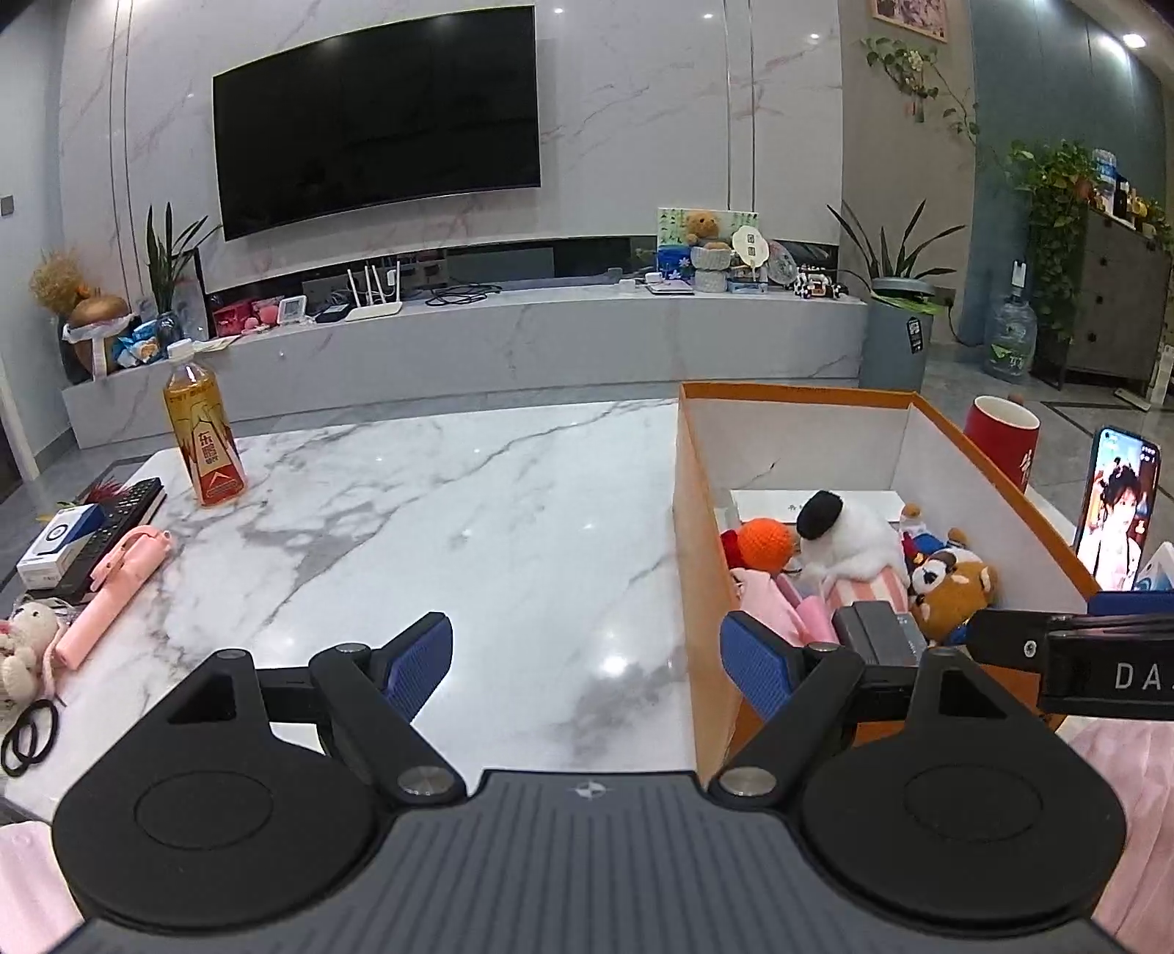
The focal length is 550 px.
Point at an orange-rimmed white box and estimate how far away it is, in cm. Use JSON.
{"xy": [739, 435], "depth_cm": 43.1}
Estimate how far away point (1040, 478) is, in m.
1.24
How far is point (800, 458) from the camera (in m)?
0.44
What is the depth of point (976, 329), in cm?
199.5
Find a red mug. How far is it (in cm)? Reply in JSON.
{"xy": [1000, 425], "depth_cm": 39.8}
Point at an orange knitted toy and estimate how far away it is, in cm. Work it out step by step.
Position in the image: (764, 541)
Edges: (737, 536), (793, 553)
Span in the image = sqrt((793 - 737)^2 + (553 - 536)^2) = 59 px
Real span: about 3.9 cm
Depth = focal length * real span / span in the image = 550 * 3.9 / 59 = 36.4 cm
